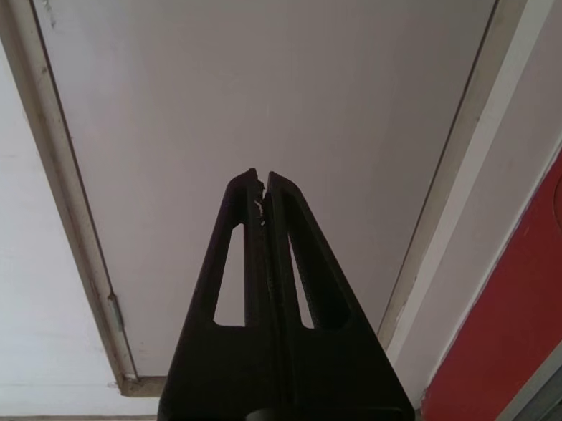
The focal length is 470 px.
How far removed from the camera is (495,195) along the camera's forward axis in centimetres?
68.4

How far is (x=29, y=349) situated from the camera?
2.743 ft

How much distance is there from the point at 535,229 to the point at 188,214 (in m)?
0.484

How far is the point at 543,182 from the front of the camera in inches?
26.03

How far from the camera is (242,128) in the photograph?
60.7cm

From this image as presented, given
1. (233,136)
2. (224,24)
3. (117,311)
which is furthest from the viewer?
(117,311)

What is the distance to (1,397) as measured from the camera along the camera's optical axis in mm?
944

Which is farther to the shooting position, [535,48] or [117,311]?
[117,311]

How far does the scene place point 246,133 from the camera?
0.613 meters

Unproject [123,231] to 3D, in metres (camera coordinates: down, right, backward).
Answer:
(0.033, -0.247, -0.702)

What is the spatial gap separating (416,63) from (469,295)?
16.90 inches

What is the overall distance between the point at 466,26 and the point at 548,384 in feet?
1.570

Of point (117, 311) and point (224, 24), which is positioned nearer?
point (224, 24)

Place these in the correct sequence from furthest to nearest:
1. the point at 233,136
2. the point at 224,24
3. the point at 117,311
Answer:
the point at 117,311, the point at 233,136, the point at 224,24

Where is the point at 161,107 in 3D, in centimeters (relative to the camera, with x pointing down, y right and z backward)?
(-13.0, -15.2, -57.2)

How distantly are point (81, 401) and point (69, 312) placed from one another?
0.329 meters

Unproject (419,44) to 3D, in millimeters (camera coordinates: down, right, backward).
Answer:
(-193, 158, -565)

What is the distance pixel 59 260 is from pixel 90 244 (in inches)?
2.09

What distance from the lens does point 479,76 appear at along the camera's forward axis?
0.602 meters

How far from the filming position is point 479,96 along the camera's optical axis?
2.027ft

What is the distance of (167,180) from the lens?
64.7 centimetres

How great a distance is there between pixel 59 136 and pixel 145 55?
165mm

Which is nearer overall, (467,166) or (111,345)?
(467,166)
